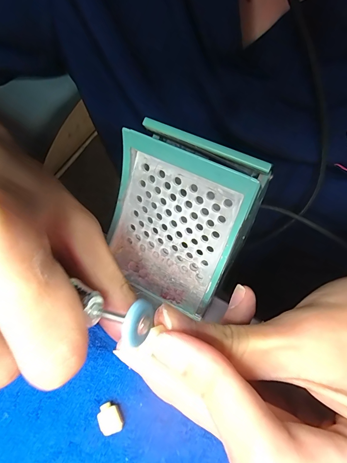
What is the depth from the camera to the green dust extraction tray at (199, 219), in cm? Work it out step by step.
Edge pixels: (214, 143), (154, 306)
Real size across the line of sight ~ 9.8 cm
Apparent size = sqrt((214 - 154)**2 + (306 - 143)**2) = 174 px
Focal length ~ 300 px
Distance from the camera = focal length * real size / apparent size = 300 * 9.8 / 174 = 16.9 cm
